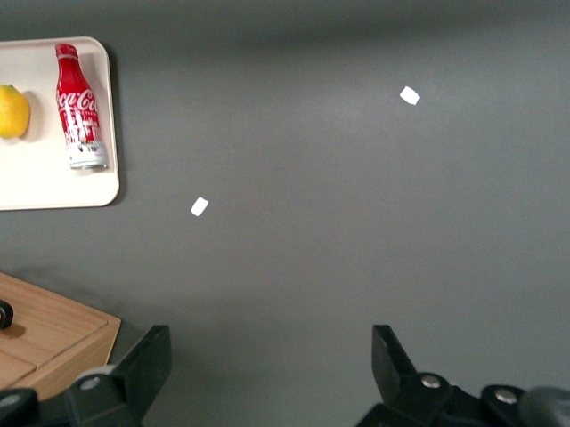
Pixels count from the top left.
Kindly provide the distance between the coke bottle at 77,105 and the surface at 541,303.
78.3 cm

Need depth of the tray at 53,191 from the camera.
56.6 cm

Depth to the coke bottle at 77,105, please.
50.9 cm

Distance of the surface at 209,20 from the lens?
53.5 cm

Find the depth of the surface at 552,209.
53.2 cm

